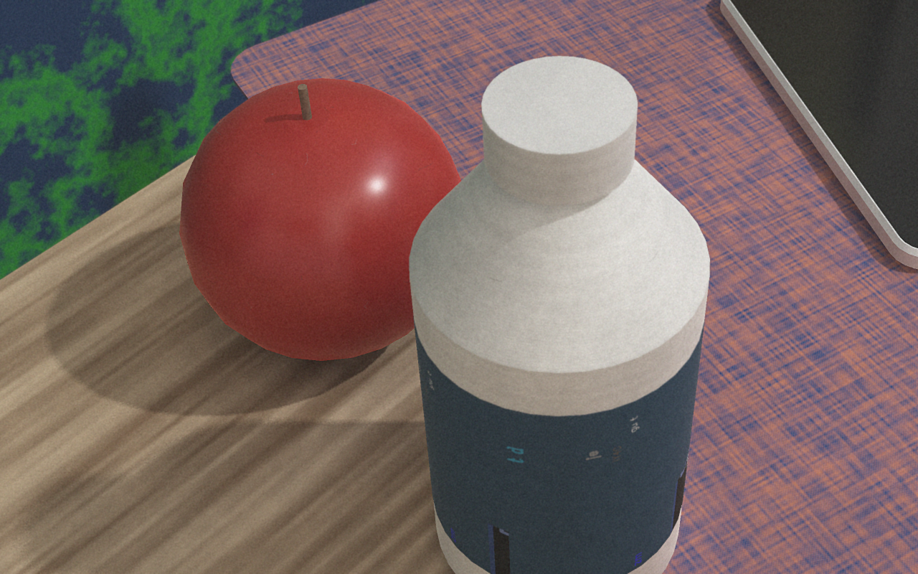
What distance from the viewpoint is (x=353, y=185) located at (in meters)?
0.35

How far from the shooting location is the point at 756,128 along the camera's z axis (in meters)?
0.47

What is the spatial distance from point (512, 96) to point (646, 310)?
0.165ft

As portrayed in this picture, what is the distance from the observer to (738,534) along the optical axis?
1.164 ft

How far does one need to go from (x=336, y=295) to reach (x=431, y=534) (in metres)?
0.07

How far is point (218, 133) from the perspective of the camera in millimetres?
372

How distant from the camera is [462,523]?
32.7 cm

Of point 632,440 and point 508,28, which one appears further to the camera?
point 508,28

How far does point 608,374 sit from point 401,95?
0.782ft

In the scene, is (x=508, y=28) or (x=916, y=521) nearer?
(x=916, y=521)

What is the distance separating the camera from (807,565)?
347mm

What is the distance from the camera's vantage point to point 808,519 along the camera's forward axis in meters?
0.36

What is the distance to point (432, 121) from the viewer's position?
1.569 ft

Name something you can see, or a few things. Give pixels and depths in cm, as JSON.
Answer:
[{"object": "bottle", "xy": [559, 336], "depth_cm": 26.9}]

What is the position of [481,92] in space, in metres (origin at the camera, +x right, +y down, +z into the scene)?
(0.008, -0.070, 0.488)

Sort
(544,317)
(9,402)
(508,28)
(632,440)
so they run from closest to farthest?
(544,317) < (632,440) < (9,402) < (508,28)

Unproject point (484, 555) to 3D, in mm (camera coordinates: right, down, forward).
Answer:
(6, 65, 329)

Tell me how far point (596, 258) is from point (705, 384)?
13.5cm
